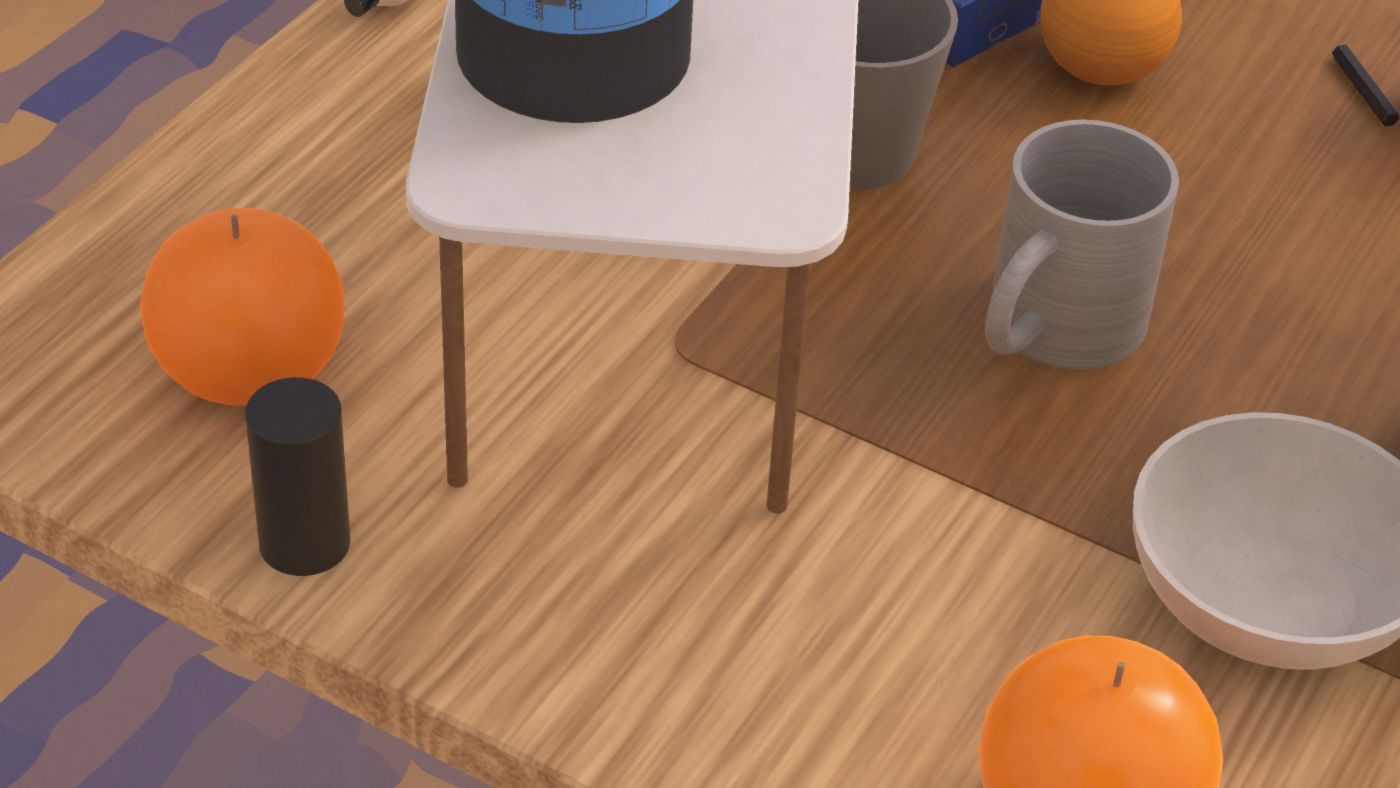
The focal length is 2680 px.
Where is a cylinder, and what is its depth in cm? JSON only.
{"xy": [298, 475], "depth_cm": 97.5}
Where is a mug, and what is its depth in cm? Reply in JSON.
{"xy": [1077, 263], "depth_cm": 107.2}
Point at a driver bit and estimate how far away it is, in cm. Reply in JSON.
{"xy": [1365, 85], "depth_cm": 124.8}
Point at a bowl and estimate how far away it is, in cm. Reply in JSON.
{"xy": [1274, 538], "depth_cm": 104.2}
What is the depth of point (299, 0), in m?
2.633
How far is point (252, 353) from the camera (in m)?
1.032
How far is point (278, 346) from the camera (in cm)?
103.4
